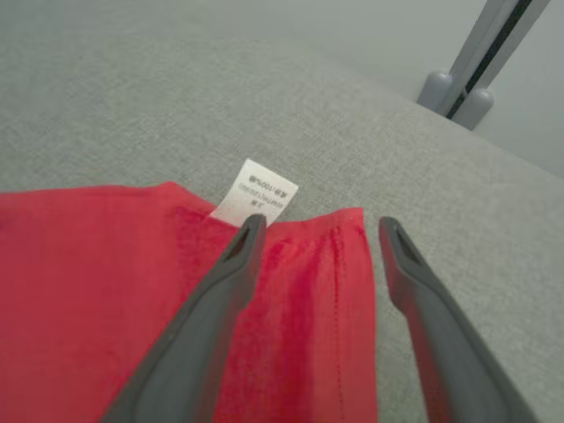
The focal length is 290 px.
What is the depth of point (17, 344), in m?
0.11
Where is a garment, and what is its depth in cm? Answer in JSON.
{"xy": [82, 262], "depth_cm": 13.0}
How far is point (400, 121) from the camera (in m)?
0.23
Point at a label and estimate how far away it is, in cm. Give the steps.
Pixel: (259, 194)
Endpoints: (232, 186), (277, 216)
Size in pixels = sqrt((277 - 232)^2 + (216 - 186)^2) = 54 px
Actual size ≈ 2.8 cm
Distance = focal length * actual size / size in pixels = 290 * 2.8 / 54 = 15.0 cm
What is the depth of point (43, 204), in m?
0.14
